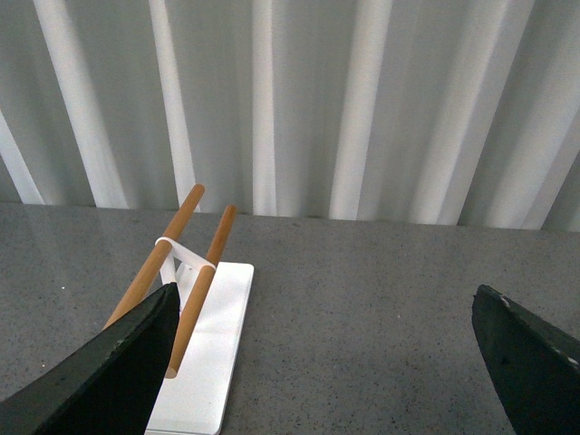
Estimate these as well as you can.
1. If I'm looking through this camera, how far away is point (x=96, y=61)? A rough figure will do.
550 mm
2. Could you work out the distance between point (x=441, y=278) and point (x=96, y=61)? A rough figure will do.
624 mm
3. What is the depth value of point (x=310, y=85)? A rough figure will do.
573 mm
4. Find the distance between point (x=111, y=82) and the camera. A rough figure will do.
579 mm
